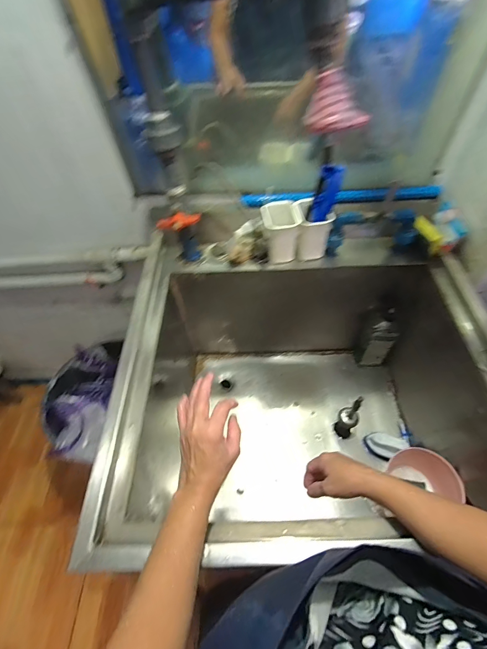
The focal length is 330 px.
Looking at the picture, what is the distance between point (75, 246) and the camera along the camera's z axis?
97.2 cm

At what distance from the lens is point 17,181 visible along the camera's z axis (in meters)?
0.800

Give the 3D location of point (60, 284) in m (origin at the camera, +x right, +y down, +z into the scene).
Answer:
(-0.624, -0.137, 1.138)

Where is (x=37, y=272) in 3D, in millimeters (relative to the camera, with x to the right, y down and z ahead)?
(-668, -170, 1086)

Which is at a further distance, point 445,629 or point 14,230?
point 14,230

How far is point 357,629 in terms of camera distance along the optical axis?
23.9cm

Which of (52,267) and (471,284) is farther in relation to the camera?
(52,267)

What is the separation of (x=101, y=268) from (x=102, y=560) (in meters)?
0.809

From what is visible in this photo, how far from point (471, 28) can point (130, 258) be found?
93.3 centimetres

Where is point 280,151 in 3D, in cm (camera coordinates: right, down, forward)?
(9.6, -44.2, 83.1)

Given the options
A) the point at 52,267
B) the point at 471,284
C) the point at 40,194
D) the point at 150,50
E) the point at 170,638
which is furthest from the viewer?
the point at 52,267

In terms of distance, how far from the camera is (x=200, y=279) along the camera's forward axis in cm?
81.6

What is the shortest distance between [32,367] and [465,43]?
6.084 ft

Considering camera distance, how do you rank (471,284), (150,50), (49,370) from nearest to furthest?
1. (150,50)
2. (471,284)
3. (49,370)

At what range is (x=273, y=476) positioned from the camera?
880 millimetres

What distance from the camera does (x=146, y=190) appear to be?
830 millimetres

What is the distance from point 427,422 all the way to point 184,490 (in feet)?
2.815

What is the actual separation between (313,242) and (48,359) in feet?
4.327

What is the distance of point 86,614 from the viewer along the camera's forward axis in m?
1.172

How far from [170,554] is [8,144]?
85.4cm

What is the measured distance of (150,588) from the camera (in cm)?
33.9

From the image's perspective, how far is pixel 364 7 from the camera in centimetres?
200.4

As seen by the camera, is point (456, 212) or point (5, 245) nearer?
point (456, 212)
